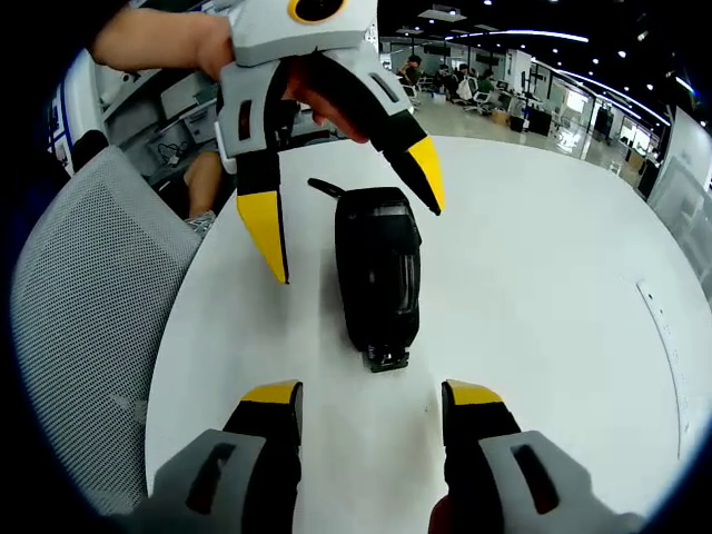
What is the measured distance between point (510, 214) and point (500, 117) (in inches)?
179.67

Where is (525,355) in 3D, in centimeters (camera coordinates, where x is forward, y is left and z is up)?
(13.7, -11.8, -6.1)

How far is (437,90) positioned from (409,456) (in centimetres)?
621.5

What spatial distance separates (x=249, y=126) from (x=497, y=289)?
208 millimetres

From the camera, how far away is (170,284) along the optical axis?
21.4 cm

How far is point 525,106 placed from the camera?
2.769 meters

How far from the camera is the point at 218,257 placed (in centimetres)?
22.8

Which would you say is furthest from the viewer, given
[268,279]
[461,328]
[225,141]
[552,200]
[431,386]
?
[552,200]

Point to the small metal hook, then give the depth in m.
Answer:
(387, 359), 0.135 m

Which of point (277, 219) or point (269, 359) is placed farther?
point (269, 359)

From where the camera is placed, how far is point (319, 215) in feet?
0.848

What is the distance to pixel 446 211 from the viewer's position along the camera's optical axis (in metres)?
0.247

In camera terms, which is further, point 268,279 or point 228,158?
point 268,279

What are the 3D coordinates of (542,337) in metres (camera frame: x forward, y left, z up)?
(0.143, -0.140, -0.051)

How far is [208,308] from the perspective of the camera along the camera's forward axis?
18.4cm

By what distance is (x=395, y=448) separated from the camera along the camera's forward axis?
110mm

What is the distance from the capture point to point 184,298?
0.193 m

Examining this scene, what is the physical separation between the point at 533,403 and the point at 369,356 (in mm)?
122

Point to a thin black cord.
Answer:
(328, 188)
